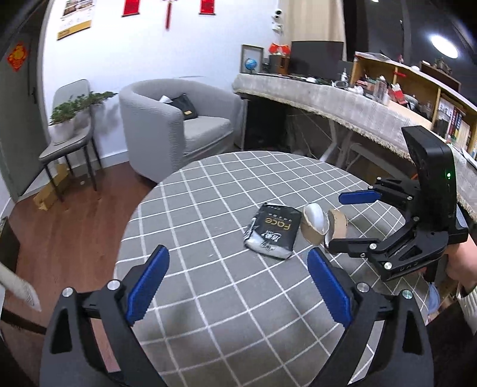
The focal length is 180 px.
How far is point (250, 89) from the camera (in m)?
1.337
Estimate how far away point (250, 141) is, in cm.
163.9
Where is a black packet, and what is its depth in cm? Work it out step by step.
Position in the image: (270, 233)
Opposite edges: (250, 223), (296, 235)
Apparent size = √((296 - 250)² + (235 - 223)²) = 48 px
True size ≈ 5.6 cm
Distance from the camera = focal length · true size / apparent size = 180 · 5.6 / 48 = 21.0 cm
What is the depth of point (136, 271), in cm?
7.9
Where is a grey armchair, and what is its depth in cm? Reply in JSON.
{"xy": [163, 143], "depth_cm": 78.8}
